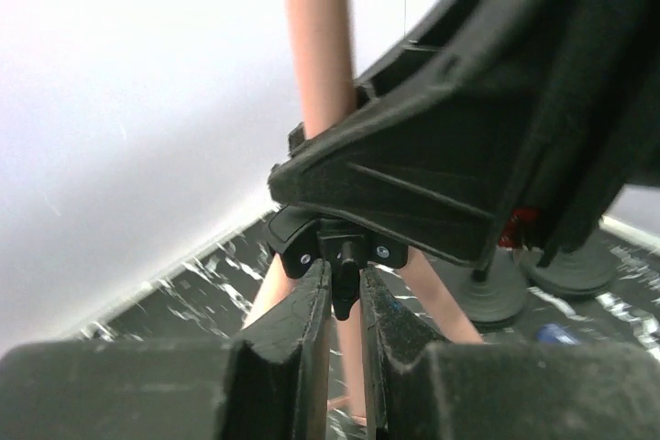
> Can you confirm the black clamp seen at (309, 236) lies to the right of the end effector?
no
> Could you estimate how far the black clamp seen at (309, 236) is from the camera? Answer in millimetres.
153 mm
